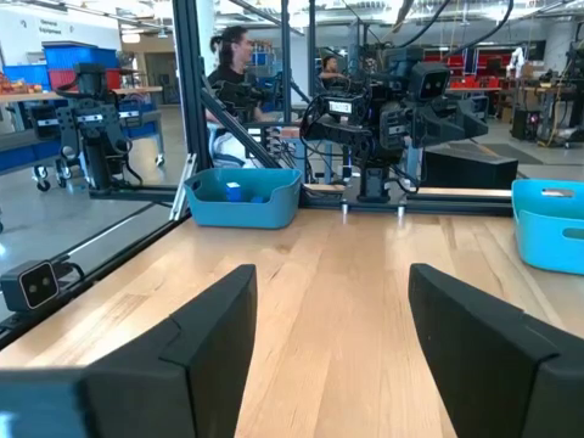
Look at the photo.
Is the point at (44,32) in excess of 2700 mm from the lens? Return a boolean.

True

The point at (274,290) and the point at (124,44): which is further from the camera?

The point at (124,44).

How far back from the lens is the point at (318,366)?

367 mm.

